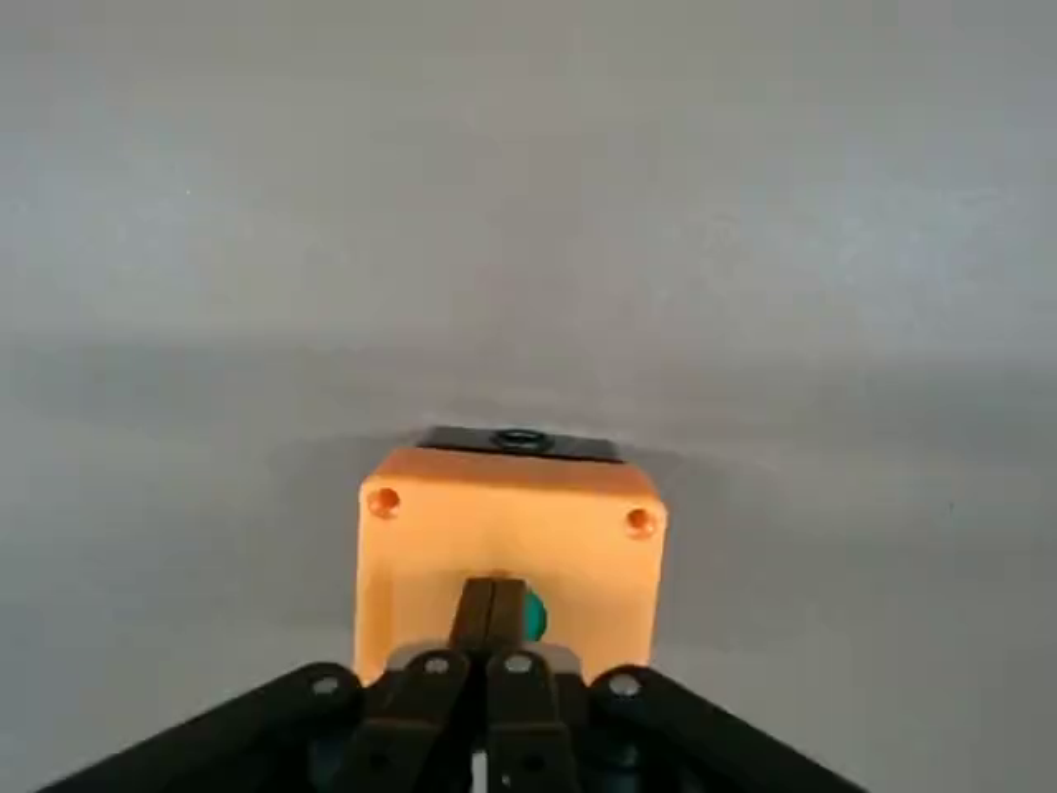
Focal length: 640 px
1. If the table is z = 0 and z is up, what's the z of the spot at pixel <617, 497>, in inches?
It's 3.0in up.
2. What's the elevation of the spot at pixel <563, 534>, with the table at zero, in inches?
It's 3.1in up.
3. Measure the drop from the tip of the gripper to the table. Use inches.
The tips are 3.3in up.
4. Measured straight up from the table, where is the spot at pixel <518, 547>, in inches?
Its height is 3.1in.
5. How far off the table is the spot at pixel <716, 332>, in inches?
Its height is 0.0in.
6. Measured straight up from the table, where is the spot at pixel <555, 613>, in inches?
It's 3.1in up.
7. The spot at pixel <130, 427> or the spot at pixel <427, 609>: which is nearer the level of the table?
It's the spot at pixel <130, 427>.
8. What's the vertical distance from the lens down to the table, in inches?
The camera is at 9.1in.
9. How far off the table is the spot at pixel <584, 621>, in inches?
It's 3.1in up.
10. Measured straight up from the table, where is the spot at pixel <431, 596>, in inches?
Its height is 3.2in.
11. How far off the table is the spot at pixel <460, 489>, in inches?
Its height is 3.1in.
